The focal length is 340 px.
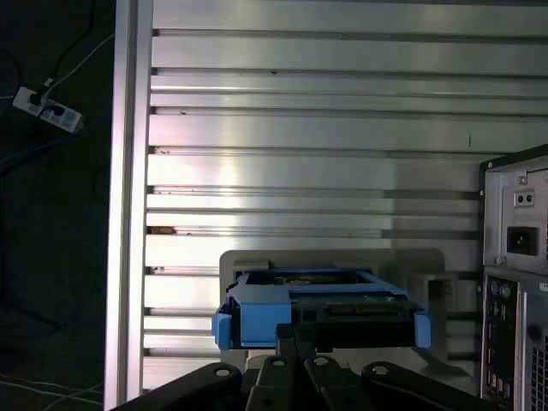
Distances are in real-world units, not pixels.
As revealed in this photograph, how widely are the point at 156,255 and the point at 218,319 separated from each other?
0.186 m

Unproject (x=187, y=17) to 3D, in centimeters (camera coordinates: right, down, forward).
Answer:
(-8.7, -19.6, 34.5)

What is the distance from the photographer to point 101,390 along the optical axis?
114.9 cm

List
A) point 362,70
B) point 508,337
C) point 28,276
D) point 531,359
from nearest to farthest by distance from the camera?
point 531,359 < point 508,337 < point 362,70 < point 28,276

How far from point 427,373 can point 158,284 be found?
0.903 ft

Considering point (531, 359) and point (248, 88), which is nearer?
point (531, 359)

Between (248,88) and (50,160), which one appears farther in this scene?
(50,160)

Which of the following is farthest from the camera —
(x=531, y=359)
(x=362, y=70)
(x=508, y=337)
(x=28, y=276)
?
(x=28, y=276)

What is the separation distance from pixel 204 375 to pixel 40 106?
1.352m

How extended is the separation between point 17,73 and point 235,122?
125.2cm

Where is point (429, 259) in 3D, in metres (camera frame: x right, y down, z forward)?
(0.153, 0.048, 0.329)

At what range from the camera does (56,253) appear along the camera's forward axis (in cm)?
114.5

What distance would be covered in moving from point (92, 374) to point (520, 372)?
127.2cm

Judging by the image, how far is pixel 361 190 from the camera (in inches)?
13.34

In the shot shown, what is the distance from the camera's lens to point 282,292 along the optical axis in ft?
0.674

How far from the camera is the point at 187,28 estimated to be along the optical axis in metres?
0.344

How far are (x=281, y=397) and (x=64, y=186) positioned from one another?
128.6 cm

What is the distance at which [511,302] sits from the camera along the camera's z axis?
28.7cm

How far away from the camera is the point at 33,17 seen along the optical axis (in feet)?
3.899

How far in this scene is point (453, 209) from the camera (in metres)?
0.338

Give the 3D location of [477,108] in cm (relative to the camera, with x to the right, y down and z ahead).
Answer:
(20.8, -10.3, 34.1)

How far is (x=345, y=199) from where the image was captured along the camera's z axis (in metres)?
0.338

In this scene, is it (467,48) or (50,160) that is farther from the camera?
(50,160)
